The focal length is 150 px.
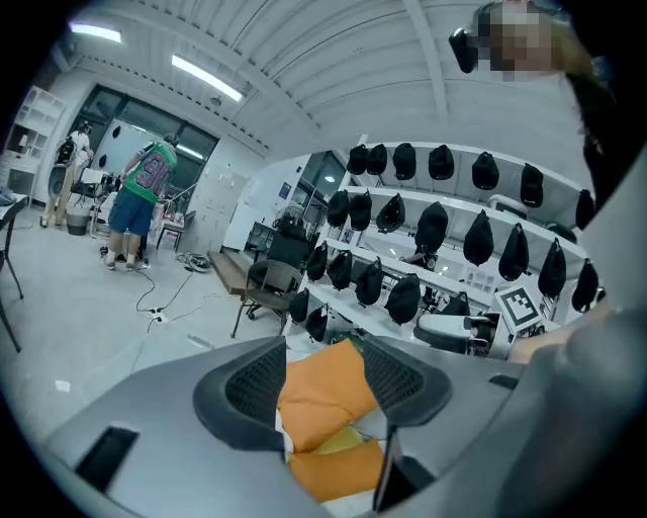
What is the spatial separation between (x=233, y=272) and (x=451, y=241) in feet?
9.344

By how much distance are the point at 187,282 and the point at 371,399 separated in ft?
7.047

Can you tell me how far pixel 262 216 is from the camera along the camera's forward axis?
12.465 ft

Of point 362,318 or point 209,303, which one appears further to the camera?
point 209,303

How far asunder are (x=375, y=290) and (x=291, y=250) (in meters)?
1.436

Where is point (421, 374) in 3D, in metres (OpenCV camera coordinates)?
(0.041, 0.050, 0.051)

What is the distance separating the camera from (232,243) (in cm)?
311.9

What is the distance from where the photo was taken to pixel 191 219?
2138mm

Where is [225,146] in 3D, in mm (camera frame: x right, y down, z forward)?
(-2248, -2573, 2567)

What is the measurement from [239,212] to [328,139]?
2.376 meters

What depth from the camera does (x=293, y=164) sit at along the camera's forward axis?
4.042 metres

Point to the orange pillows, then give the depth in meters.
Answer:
[327,390], 0.517 meters

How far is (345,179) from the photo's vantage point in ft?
3.595

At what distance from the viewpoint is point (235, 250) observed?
10.728 ft

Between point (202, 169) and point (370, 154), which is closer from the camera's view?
point (370, 154)

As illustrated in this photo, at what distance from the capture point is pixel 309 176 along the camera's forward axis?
497.1cm

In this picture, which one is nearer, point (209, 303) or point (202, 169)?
point (209, 303)

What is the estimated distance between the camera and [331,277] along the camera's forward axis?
0.916 m
